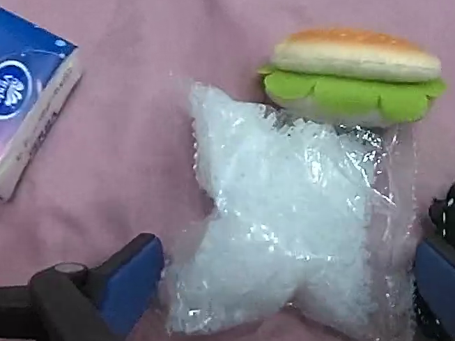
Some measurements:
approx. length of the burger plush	6.3 centimetres.
